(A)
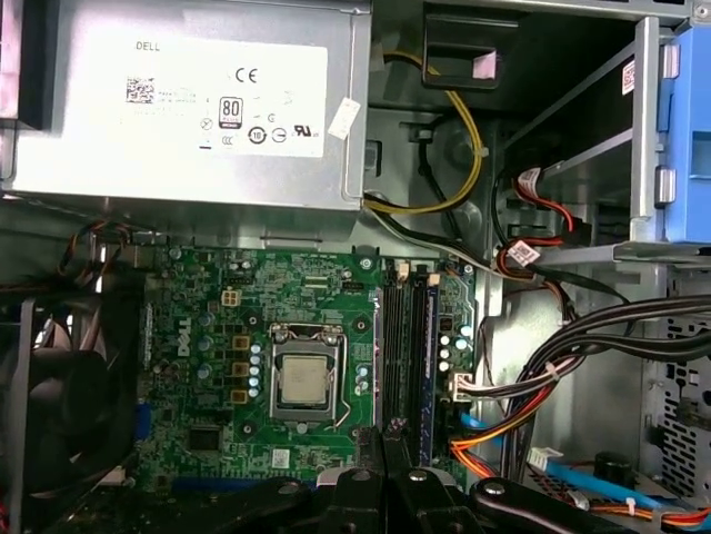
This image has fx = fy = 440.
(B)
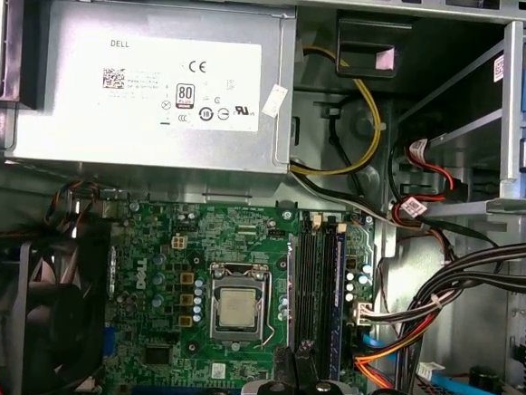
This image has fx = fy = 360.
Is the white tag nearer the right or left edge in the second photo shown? right
